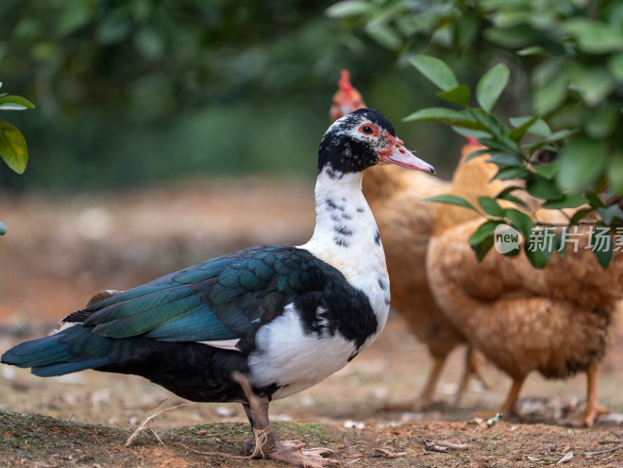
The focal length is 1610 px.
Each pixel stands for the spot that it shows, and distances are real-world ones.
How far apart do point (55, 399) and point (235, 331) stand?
12.9ft

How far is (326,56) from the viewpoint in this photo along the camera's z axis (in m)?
16.4

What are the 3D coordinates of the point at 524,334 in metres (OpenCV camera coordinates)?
(1.36, 0.64, 10.32)

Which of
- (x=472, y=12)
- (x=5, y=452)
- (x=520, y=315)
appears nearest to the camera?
(x=5, y=452)

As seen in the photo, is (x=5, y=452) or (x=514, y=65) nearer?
(x=5, y=452)

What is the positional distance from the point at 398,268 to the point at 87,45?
3756mm

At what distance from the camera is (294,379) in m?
7.01

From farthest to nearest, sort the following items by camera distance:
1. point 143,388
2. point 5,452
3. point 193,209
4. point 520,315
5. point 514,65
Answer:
point 193,209 > point 514,65 > point 143,388 > point 520,315 > point 5,452

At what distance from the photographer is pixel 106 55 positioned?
14.4 m

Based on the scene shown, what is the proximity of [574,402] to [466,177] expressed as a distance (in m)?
1.80

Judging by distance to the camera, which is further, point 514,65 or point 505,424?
point 514,65

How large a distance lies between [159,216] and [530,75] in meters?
11.4

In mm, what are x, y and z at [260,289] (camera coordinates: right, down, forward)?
(-225, 244, 7064)

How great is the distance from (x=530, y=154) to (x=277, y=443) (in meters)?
1.77

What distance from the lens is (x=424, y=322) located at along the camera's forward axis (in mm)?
12702

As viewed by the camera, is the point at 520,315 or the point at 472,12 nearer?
the point at 472,12

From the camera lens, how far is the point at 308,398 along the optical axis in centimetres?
1272

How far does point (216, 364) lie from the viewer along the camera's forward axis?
687cm

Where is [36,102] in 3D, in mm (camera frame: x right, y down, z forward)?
(-3097, -1477, 18189)

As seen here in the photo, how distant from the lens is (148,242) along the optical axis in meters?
23.6

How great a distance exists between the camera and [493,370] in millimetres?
15856

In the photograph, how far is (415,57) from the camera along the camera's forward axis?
22.6ft

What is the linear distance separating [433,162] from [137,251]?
9.93m
